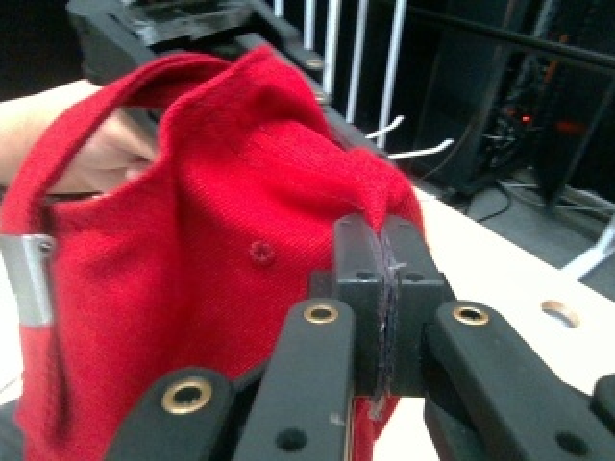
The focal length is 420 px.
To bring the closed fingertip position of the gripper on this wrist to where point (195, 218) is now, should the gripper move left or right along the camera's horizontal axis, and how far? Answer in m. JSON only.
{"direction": "left", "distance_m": 0.048}

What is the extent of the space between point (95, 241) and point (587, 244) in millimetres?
2020

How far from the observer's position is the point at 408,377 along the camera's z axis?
0.082 meters

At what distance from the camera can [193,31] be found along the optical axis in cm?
15.7

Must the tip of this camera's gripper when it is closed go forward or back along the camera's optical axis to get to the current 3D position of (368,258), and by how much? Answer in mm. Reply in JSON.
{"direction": "back", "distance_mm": 27}

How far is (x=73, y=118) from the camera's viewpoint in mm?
123

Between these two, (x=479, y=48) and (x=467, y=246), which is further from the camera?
(x=479, y=48)

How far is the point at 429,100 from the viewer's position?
167.1cm

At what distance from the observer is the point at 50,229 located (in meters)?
0.119

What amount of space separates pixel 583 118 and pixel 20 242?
186.2 cm

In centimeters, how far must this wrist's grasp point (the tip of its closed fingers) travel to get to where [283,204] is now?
2.5

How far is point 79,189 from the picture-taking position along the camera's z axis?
24.0cm

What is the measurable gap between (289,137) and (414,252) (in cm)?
5.7

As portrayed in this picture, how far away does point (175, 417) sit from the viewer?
2.12 inches

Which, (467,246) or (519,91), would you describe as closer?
(467,246)

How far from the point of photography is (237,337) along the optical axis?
0.120 meters

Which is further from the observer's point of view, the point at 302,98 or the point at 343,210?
the point at 302,98

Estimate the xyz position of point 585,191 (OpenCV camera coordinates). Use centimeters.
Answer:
(140.2, -19.9, 202.3)

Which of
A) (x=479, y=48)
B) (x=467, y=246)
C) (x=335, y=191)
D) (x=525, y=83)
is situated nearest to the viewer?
(x=335, y=191)

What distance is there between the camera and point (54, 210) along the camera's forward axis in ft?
0.382

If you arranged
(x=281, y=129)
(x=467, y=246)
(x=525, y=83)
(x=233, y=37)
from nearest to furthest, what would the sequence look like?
(x=281, y=129) → (x=233, y=37) → (x=467, y=246) → (x=525, y=83)

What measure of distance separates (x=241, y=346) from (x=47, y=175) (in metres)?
0.071

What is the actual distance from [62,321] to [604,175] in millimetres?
2369

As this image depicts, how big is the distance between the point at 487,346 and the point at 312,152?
69 millimetres

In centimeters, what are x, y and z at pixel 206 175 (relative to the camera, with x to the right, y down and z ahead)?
(-3.0, -1.6, 12.5)

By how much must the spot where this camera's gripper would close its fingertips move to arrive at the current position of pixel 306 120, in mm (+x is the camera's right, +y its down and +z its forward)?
(-15, -44, 29)

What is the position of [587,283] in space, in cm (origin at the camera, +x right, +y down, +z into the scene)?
(104.8, 19.8, 150.2)
